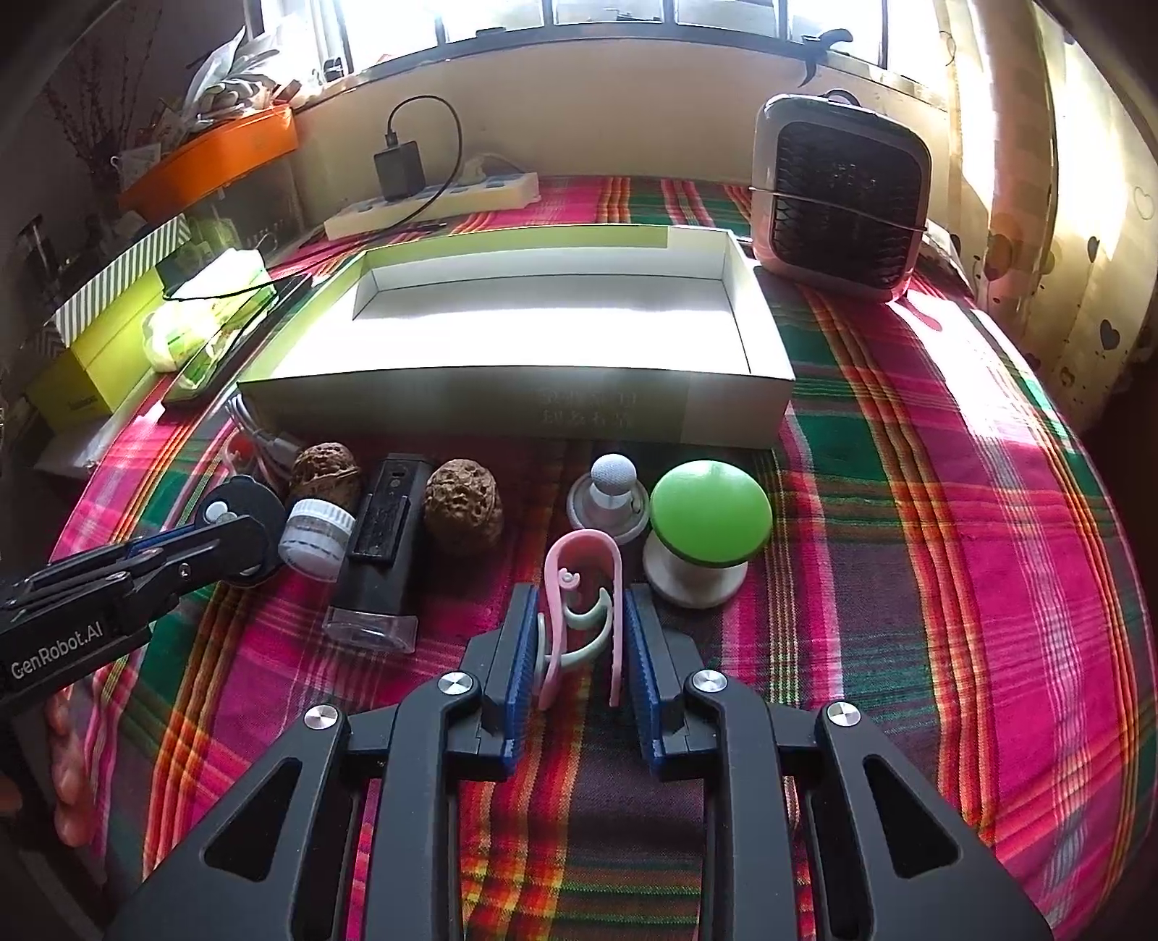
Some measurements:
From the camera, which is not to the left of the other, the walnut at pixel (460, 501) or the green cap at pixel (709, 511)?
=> The green cap.
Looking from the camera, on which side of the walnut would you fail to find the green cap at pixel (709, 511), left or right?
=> Left.
